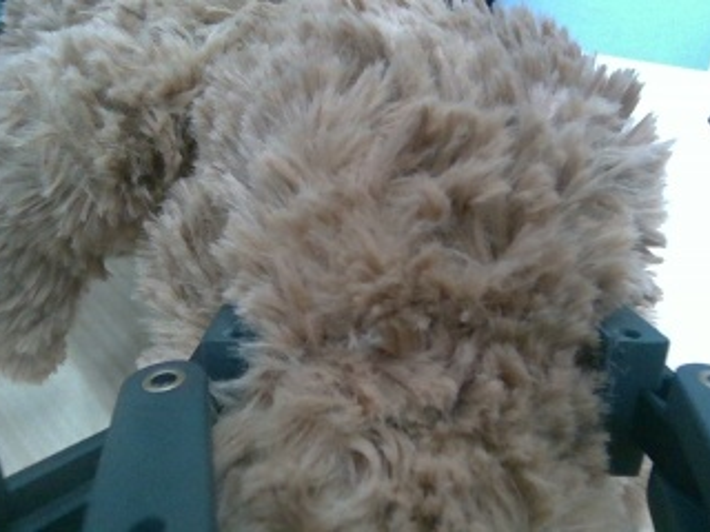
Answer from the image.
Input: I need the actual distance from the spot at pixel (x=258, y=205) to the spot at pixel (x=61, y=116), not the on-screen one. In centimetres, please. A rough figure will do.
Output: 7 centimetres.
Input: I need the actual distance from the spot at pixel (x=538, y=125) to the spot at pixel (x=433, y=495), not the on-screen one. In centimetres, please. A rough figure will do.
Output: 6 centimetres.
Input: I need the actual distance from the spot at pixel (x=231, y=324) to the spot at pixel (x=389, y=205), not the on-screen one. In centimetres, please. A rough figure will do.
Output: 3 centimetres.
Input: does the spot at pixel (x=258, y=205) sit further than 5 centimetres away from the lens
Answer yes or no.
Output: Yes.
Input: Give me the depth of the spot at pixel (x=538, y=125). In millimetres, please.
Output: 76 millimetres.
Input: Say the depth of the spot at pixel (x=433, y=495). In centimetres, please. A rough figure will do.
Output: 6 centimetres.
